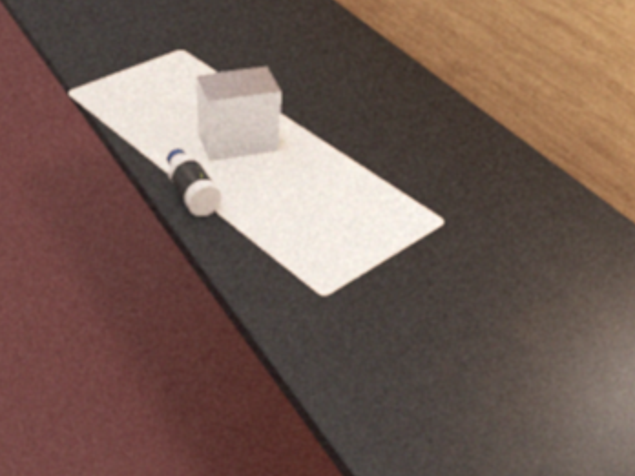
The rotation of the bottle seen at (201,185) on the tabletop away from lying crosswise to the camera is 62 deg.
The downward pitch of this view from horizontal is 40 deg.
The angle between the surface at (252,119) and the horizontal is 90 deg.
